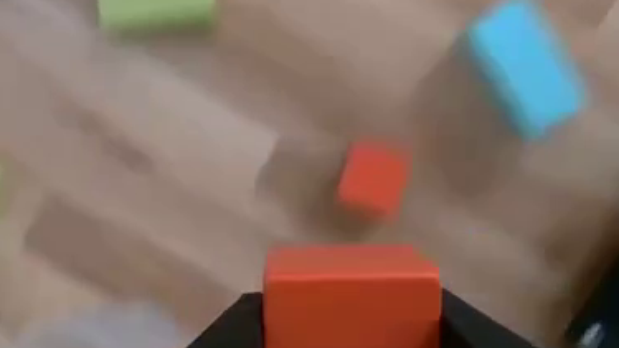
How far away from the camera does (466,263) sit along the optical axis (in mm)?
294

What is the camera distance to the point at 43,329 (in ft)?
1.01

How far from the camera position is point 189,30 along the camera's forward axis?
30.1cm

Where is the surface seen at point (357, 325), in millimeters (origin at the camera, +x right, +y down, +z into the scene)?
(8, 26, 89)

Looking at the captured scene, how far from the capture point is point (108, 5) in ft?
0.94

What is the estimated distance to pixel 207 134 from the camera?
301 millimetres

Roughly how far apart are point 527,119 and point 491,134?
3.1 cm

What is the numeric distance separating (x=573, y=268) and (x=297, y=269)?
24.8 cm

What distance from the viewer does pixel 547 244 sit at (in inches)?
11.46

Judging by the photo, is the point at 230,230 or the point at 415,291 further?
the point at 230,230

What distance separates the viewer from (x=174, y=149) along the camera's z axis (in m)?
0.30

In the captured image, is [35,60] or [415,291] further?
[35,60]

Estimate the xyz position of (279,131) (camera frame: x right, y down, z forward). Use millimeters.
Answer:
(-17, -23, 299)

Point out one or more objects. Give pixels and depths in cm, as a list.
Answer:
- red-orange cube (350, 329): 8.9 cm
- small red block (375, 180): 26.6 cm
- cyan block (524, 65): 26.1 cm

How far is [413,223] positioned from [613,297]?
10.4 centimetres

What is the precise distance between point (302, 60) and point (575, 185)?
0.527 ft

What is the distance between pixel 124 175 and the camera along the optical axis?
304mm

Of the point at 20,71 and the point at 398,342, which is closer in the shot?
the point at 398,342
